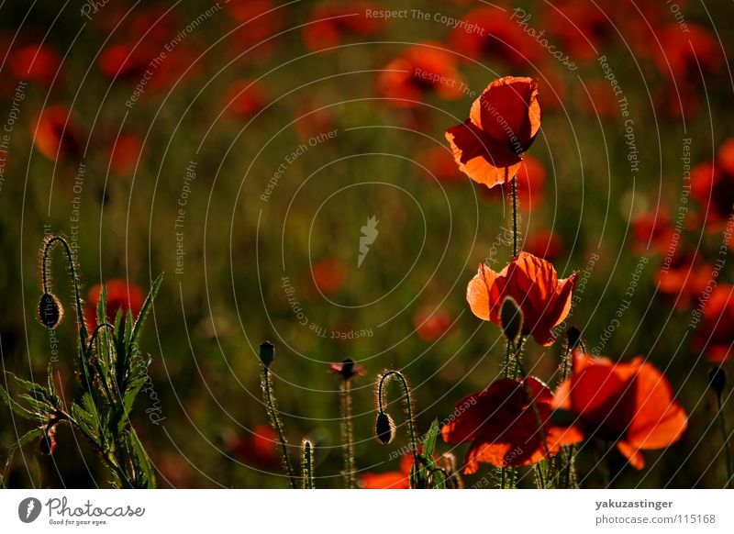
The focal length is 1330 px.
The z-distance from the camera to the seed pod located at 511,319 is 62.2 cm.
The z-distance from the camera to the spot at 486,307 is 66.7 cm.
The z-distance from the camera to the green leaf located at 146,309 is 65.1 cm.
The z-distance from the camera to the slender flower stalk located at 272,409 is 65.2 cm.
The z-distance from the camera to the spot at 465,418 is 65.2 cm.
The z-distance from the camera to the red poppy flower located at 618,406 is 62.1 cm.
